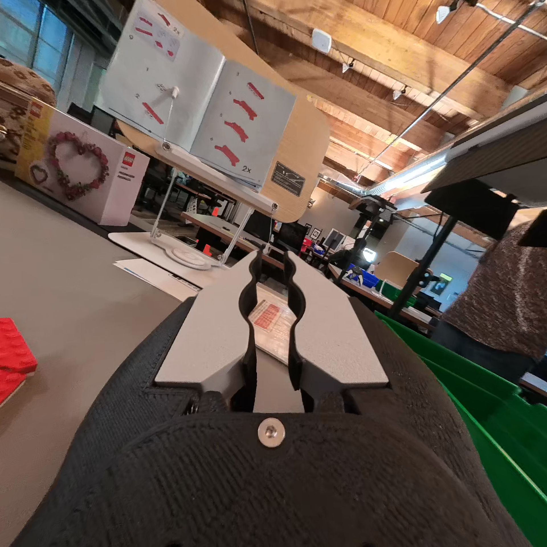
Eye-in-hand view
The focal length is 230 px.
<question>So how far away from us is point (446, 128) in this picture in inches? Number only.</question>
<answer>147</answer>
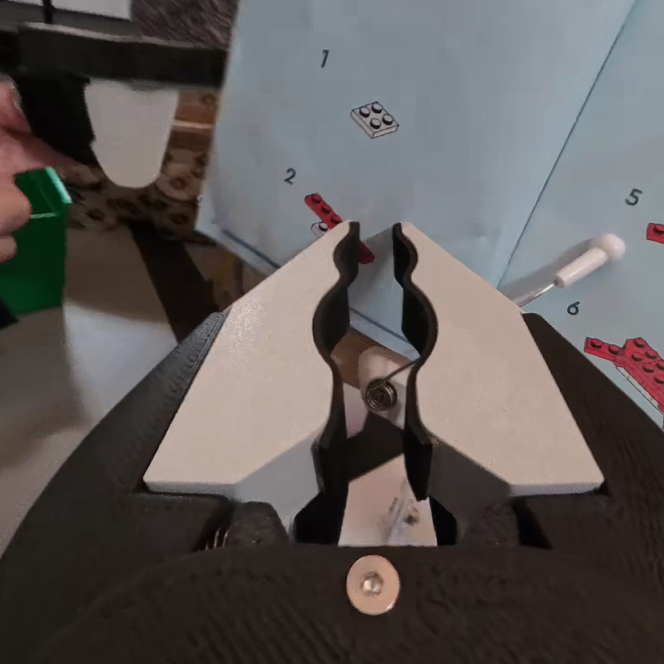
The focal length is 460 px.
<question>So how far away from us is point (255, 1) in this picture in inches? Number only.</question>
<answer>6</answer>
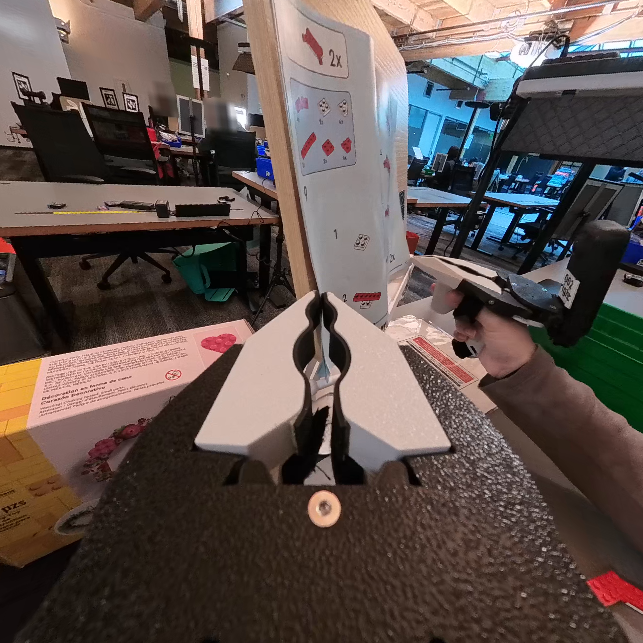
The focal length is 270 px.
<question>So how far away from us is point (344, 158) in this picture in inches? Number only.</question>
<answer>6</answer>
